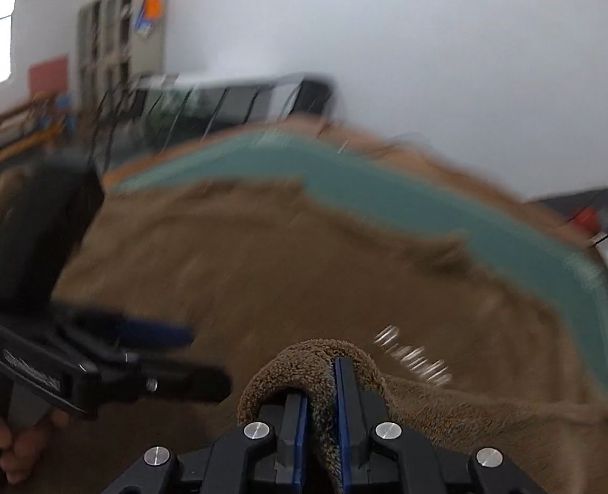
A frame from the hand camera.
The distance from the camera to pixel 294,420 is eight centimetres.
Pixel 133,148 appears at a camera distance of two hundred sixty-seven centimetres.
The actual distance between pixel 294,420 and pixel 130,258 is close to twenty-nine centimetres.
